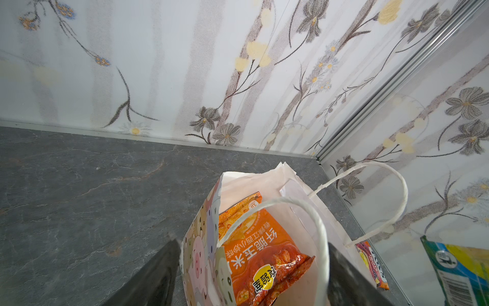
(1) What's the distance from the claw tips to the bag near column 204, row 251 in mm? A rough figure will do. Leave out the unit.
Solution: 114
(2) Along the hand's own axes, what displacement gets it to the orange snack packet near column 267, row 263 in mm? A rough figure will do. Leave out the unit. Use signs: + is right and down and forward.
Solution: [24, 131, 75]
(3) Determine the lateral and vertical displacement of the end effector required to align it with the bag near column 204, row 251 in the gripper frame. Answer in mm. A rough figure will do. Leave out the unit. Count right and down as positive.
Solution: [-48, 85]
